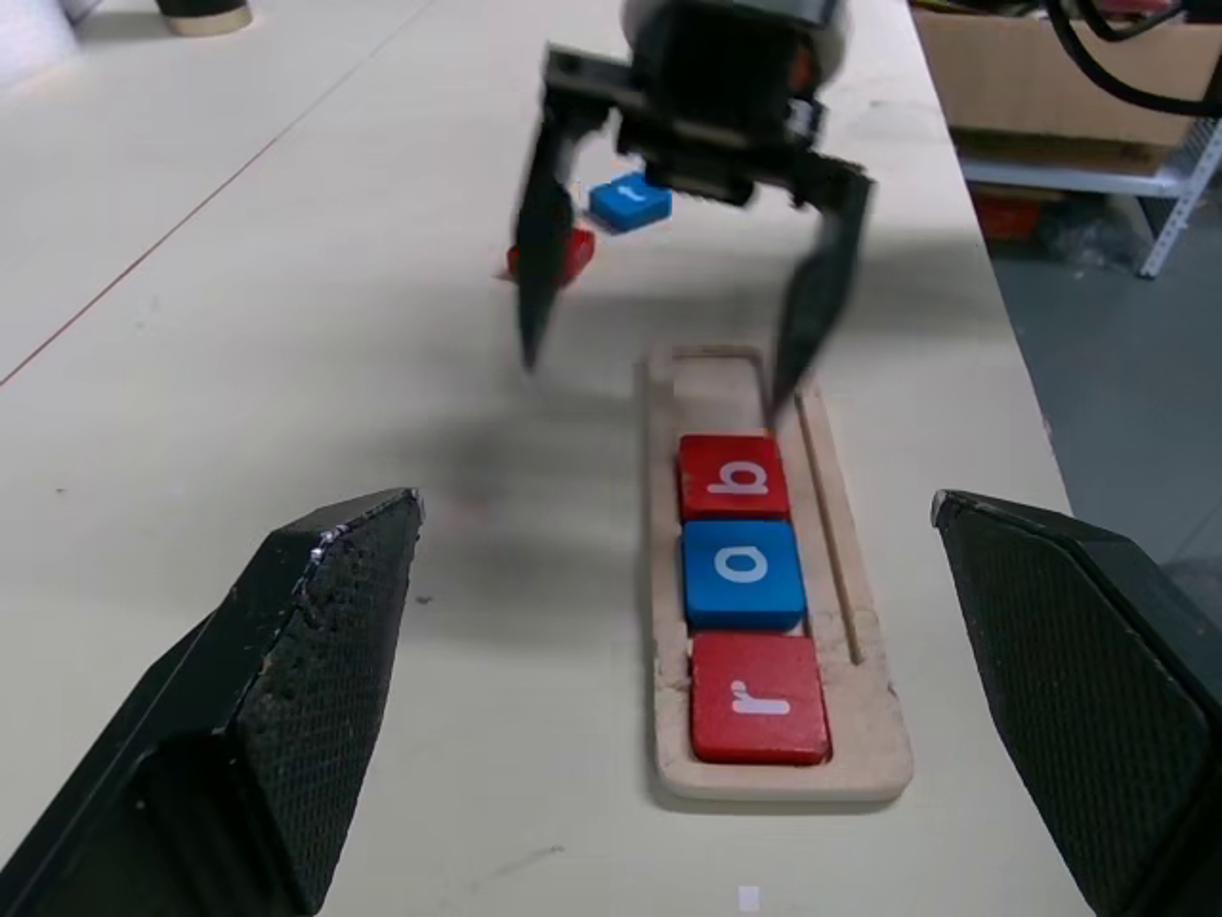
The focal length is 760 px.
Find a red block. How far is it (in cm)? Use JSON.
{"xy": [757, 692], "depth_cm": 18.0}
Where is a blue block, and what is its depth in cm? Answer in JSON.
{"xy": [739, 564], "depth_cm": 20.6}
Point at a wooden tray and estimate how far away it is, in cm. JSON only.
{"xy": [697, 390], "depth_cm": 26.8}
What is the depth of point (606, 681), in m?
0.193
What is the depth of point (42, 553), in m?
0.226
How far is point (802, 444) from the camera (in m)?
0.248
